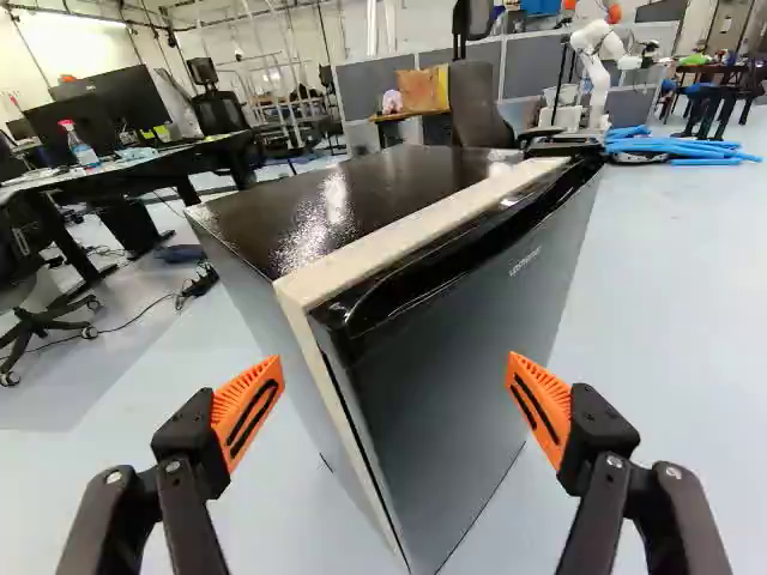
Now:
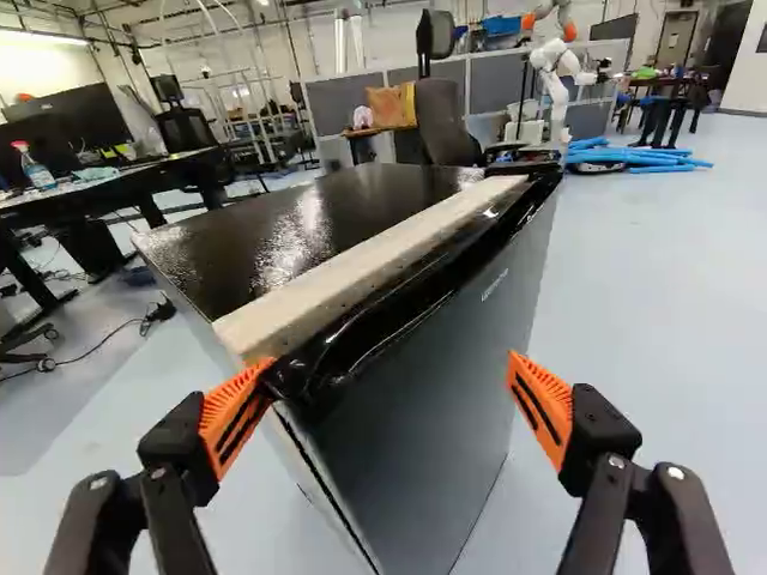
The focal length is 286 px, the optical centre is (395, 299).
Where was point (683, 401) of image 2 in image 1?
[713, 403]
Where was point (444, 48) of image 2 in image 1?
[482, 28]
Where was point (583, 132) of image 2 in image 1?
[623, 120]
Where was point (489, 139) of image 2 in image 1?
[522, 125]
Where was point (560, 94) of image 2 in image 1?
[601, 78]
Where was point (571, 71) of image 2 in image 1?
[613, 55]
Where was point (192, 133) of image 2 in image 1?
[225, 116]
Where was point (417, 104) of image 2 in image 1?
[450, 87]
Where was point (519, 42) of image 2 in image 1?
[559, 23]
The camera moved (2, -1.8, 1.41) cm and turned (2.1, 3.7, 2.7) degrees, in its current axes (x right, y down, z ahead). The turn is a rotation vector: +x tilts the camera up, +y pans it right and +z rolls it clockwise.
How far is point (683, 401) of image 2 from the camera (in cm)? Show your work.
Match in image 1: (713, 403)
Lens distortion: too large to triangulate
Depth ~ 91.5 cm
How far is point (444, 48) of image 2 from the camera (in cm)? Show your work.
Match in image 1: (482, 28)
Lens distortion: small
Corrected for the turn = (482, 28) rotated by (-2.1, -3.7, -2.7) degrees = (448, 48)
Parallax in x = 448 - 444 = 4 px, too small to triangulate
Depth ~ 132.4 cm
